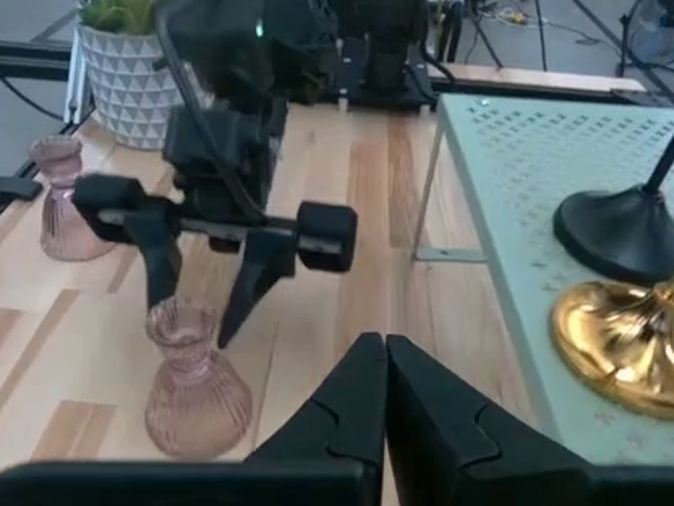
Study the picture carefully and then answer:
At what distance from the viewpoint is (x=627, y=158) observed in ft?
1.089

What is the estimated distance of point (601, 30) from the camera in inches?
138.34

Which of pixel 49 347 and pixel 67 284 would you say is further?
pixel 67 284

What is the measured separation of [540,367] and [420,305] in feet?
0.769

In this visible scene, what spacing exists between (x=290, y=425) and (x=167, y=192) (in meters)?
0.499

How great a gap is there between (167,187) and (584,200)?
403 millimetres

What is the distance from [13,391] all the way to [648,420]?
1.189ft

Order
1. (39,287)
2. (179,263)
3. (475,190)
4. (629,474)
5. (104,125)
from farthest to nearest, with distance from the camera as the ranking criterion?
(104,125) > (39,287) > (179,263) > (475,190) > (629,474)

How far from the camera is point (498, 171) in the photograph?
1.007 feet

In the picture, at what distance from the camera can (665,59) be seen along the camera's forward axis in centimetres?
311.8

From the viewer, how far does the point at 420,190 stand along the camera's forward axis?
562 mm

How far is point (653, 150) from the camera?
1.119ft

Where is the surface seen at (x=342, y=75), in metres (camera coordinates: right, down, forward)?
(0.007, -0.239, 0.715)

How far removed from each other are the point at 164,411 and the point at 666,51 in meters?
3.692

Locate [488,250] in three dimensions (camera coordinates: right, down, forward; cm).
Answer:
(7.4, -0.1, 25.8)

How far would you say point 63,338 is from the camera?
1.245 feet

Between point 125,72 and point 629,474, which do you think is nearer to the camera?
point 629,474

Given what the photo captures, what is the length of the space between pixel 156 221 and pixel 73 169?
139 millimetres

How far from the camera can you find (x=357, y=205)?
532 mm

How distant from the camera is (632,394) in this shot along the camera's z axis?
18.8 cm

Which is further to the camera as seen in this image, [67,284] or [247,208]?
[67,284]

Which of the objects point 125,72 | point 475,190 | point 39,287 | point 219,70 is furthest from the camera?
point 125,72

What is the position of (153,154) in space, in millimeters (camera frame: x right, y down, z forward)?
(-202, -107, 579)
